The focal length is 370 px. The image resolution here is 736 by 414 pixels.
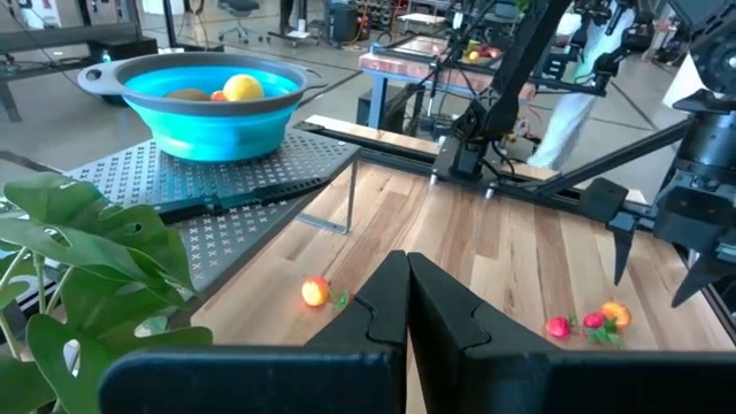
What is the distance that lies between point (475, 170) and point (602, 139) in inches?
132.45

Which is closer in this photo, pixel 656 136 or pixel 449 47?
pixel 656 136

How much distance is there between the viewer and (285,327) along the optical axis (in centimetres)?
39.9

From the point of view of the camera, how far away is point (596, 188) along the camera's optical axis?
42.9cm

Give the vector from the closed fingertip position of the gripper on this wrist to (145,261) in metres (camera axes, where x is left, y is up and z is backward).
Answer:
(0.125, -0.007, -0.080)

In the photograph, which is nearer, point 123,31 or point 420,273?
point 420,273

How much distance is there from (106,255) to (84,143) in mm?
2839

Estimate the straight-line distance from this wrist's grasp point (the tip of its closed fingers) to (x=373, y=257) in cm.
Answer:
40.8

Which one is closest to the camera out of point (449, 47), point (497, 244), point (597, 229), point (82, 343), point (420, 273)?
point (420, 273)

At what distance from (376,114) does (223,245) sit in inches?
65.16

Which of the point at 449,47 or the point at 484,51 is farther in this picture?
the point at 484,51

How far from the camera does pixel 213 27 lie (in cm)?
453.7

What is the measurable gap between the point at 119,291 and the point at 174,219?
5.54 inches

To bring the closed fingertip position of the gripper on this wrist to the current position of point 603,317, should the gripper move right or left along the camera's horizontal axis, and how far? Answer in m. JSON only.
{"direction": "right", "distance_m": 0.256}

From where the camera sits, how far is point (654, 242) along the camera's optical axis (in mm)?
622

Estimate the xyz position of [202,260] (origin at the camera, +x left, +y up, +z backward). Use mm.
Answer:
(125, -38, -278)

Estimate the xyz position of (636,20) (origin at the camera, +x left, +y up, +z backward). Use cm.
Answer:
(-93.4, 66.7, -129.1)

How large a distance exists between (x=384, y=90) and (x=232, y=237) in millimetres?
1618

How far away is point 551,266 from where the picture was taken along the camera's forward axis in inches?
21.11

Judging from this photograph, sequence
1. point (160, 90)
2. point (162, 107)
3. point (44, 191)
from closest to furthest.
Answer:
point (44, 191) → point (162, 107) → point (160, 90)

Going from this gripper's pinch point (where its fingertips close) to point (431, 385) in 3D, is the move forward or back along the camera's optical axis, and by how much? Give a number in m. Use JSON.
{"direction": "back", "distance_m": 0.033}

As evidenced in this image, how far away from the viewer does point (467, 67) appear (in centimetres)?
160.0

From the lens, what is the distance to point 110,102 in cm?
300.6

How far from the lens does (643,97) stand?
172.52 inches

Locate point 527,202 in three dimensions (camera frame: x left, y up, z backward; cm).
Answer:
(-29.2, 1.3, -69.1)

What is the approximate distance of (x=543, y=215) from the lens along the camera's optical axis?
25.83 inches

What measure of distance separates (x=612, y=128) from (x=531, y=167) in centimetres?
362.5
